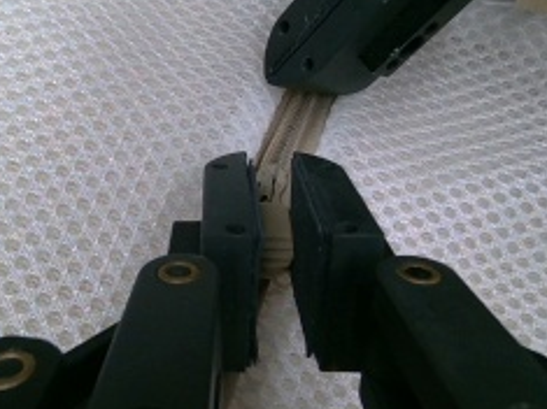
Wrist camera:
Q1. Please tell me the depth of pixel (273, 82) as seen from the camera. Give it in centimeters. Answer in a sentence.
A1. The range from the camera to pixel (273, 82) is 11.8 cm.

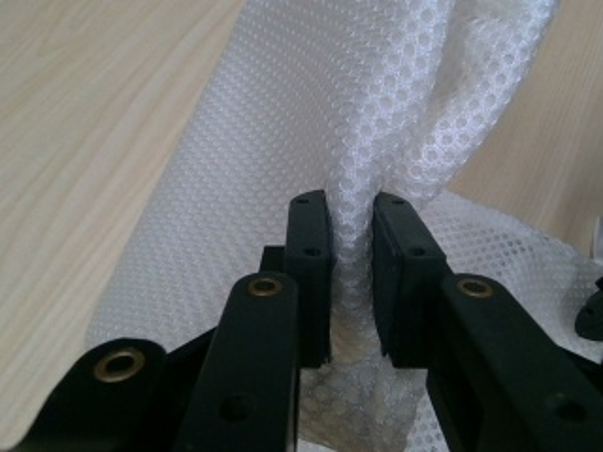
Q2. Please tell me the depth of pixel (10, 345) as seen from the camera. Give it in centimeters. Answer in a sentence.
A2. The range from the camera to pixel (10, 345) is 18.6 cm.

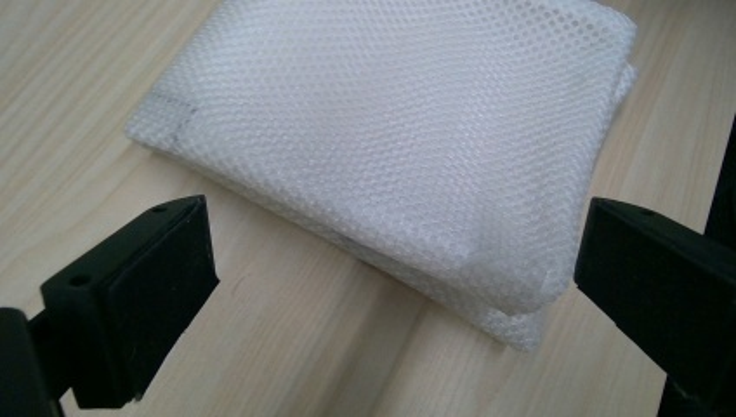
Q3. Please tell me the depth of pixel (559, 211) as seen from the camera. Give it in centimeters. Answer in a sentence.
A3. The range from the camera to pixel (559, 211) is 13.6 cm.

